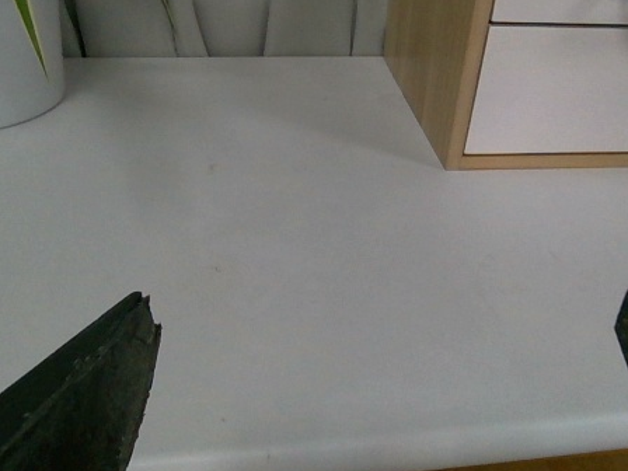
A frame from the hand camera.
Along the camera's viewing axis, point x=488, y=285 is 13.3 inches out.
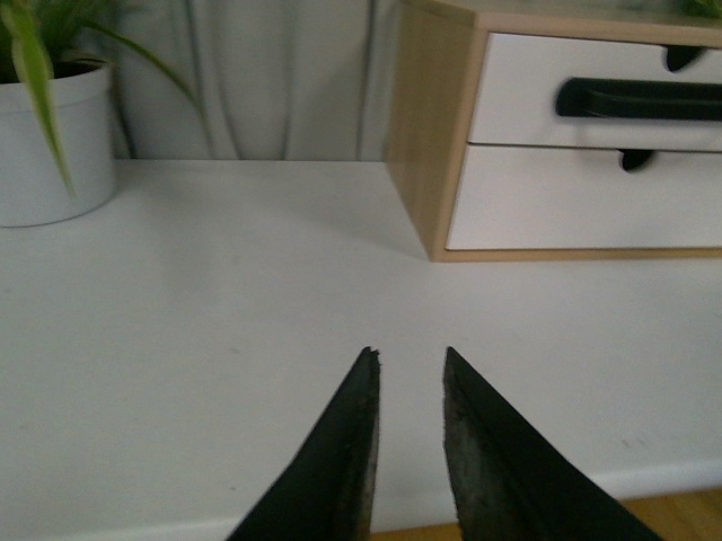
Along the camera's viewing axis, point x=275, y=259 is 17.1 inches out.
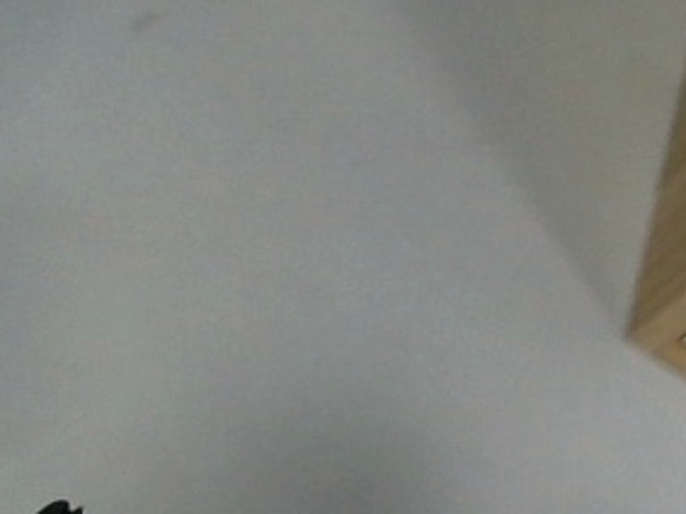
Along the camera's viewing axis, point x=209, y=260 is 11.0 inches out.
